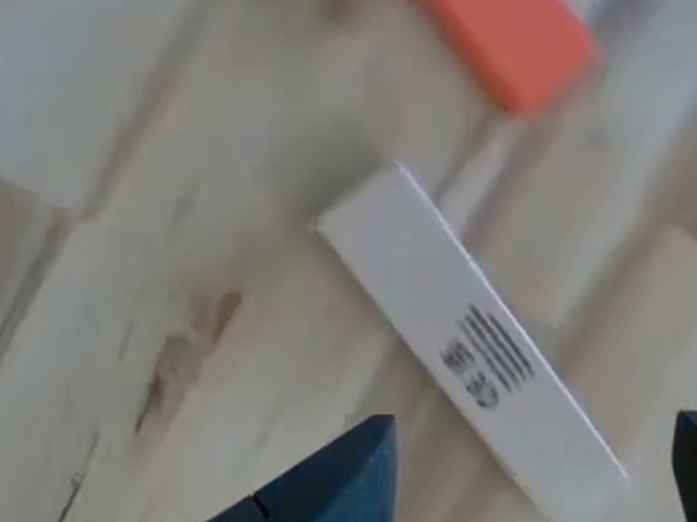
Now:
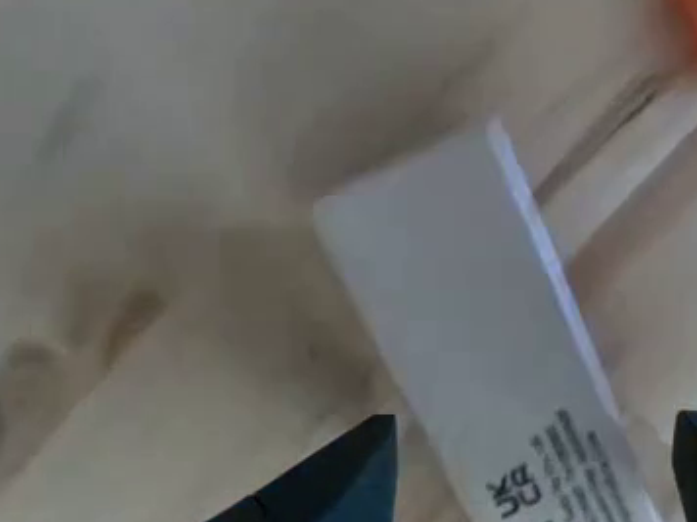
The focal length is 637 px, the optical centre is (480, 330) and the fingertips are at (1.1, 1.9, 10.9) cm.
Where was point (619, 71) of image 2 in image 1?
[459, 119]
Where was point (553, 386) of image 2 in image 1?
[462, 292]
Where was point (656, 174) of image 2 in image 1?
[499, 177]
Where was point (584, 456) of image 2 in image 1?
[491, 330]
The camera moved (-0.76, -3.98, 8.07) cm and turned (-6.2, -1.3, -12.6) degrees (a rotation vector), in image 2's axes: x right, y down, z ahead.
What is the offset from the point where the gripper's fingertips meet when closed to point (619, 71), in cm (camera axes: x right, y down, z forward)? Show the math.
Match in image 1: (459, 119)
Lens distortion: small
Corrected for the turn = (459, 119) rotated by (6.2, 1.3, 12.6) degrees = (529, 42)
Disparity in x = 529 - 619 = -90 px
Pixels from centre = 529 - 480 = 49 px
Depth = (focal length · move right - pixels from centre · move ahead) / disparity = (637 · (-0.76) - 49 · 8.07) / (-90) = (-484.12 - 395.43) / (-90) = -879.55 / (-90) = 9.8 cm
Right of the camera = (x - centre x) · depth / focal length = (619 - 480) · 9.8 / 637 = 2.1 cm
Down from the camera = (y - centre y) · depth / focal length = (71 - 330) · 9.8 / 637 = -4.0 cm
From the fingertips = (right, down, depth) - fingertips = (2.1, -4.0, 9.8) - (1.1, 1.9, 10.9) = (1.0, -5.9, -1.1) cm
If I closed now, would that point be between the fingertips? no
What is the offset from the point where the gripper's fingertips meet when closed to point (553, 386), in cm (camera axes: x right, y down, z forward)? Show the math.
Match in image 1: (462, 292)
Lens distortion: small
Corrected for the turn = (462, 292) rotated by (6.2, 1.3, 12.6) degrees = (493, 221)
Disparity in y = 221 - 386 = -165 px
Pixels from centre = 221 - 330 = -109 px
Depth = (focal length · move down - pixels from centre · move ahead) / disparity = (637 · (-3.98) - (-109) · 8.07) / (-165) = (-2535.26 - (-879.63)) / (-165) = -1655.63 / (-165) = 10.0 cm
Right of the camera = (x - centre x) · depth / focal length = (553 - 480) · 10.0 / 637 = 1.1 cm
Down from the camera = (y - centre y) · depth / focal length = (386 - 330) · 10.0 / 637 = 0.9 cm
From the fingertips = (right, down, depth) - fingertips = (1.1, 0.9, 10.0) - (1.1, 1.9, 10.9) = (0.0, -1.0, -0.9) cm
If I closed now, would that point be between the fingertips? maybe
